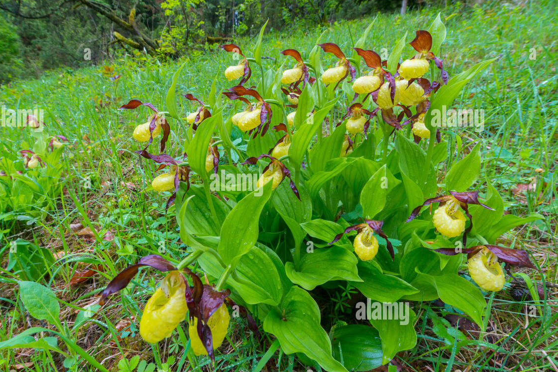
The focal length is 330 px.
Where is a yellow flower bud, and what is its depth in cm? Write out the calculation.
Pixel: (164, 309)
Edge pixels: (149, 342), (180, 273)
Span in pixels = √((180 − 149)² + (342 − 273)²) = 76 px
Real span ≈ 3.7 cm
Distance = focal length × real span / span in pixels = 330 × 3.7 / 76 = 16.1 cm
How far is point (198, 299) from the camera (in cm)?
16.0
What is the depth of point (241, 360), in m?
0.217
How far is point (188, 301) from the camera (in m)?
0.157
